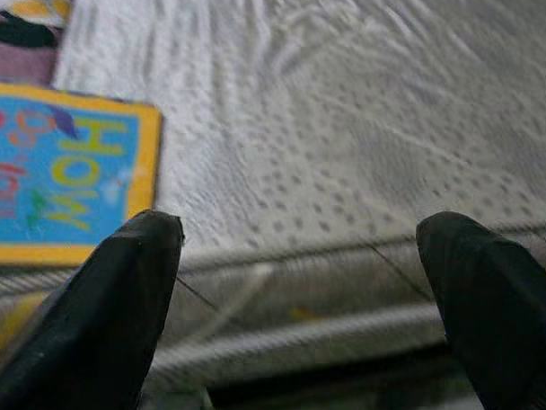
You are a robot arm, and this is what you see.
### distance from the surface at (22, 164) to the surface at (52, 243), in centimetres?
6.7 cm

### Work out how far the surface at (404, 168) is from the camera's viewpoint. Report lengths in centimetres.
32.2 cm

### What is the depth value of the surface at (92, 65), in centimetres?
36.8 cm

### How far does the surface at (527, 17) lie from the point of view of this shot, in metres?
0.568 m

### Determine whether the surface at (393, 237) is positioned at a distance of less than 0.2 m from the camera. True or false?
false

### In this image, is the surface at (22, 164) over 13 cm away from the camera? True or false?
true

